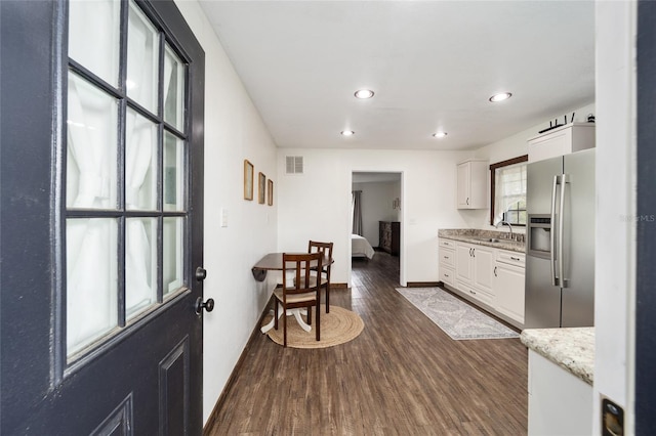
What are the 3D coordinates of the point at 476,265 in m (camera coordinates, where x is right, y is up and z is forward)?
(2.08, -0.67, 3.67)

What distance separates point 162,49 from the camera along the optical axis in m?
0.85

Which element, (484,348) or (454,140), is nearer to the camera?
(484,348)

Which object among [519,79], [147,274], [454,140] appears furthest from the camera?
[454,140]

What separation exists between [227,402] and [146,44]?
2.05 meters

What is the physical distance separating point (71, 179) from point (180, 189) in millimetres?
431

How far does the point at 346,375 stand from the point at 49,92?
2.30 metres

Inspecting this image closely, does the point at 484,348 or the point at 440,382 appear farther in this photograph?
the point at 484,348

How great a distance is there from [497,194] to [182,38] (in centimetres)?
451

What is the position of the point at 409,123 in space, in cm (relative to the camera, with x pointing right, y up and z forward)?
(103, 120, 332)

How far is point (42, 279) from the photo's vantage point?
0.44 meters

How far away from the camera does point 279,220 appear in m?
4.59

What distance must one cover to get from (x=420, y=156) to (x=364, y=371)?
375cm

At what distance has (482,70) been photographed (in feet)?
6.87

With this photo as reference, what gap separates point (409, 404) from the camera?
1.78 meters

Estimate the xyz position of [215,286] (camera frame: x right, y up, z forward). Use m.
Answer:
(-0.70, -0.43, 1.64)

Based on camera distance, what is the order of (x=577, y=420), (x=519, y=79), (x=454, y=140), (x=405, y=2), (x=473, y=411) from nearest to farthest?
(x=577, y=420) < (x=405, y=2) < (x=473, y=411) < (x=519, y=79) < (x=454, y=140)

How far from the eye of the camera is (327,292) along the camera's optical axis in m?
3.07

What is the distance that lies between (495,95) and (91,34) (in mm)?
3007

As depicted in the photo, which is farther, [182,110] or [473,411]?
[473,411]

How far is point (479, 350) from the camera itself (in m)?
2.49

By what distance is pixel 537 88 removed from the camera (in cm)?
240

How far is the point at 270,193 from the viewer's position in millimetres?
3773
